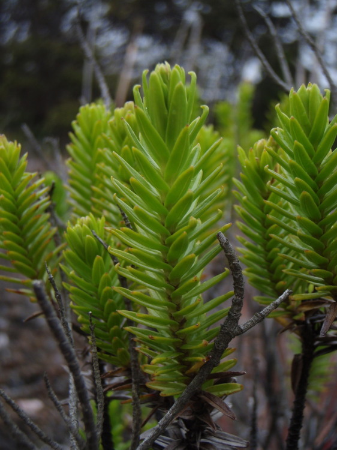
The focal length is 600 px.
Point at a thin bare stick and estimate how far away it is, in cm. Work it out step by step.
Location: (97, 380)
Edge pixels: (90, 311), (99, 437)
Size in the image = sqrt((99 - 90)^2 + (437 - 311)^2) = 126 px
Real size ≈ 4.0 cm
Distance from the camera = focal length * real size / size in the image = 600 * 4.0 / 126 = 19.0 cm
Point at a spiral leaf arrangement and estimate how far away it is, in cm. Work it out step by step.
Location: (169, 234)
Edge pixels: (162, 66), (179, 392)
Size in the image = sqrt((179 - 162)^2 + (392 - 66)^2) = 326 px
Real size ≈ 11.3 cm
Distance from the camera = focal length * real size / size in the image = 600 * 11.3 / 326 = 20.8 cm
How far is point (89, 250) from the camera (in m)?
0.228
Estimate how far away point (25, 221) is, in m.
0.250
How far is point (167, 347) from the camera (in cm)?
21.6
